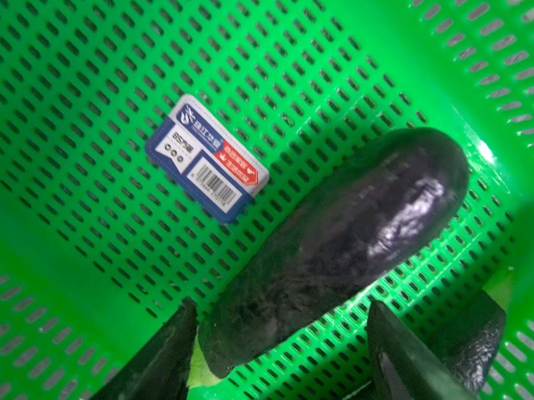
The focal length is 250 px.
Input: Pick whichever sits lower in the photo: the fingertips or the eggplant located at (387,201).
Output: The fingertips
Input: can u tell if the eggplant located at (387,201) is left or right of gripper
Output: Right
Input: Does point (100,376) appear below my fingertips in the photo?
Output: Yes
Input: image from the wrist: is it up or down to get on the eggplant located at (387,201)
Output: Up
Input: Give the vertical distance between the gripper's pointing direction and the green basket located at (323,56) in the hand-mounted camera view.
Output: 83 mm up
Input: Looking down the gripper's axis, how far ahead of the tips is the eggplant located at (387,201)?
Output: About 12 mm
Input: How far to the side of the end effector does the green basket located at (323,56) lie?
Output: 20 mm to the right
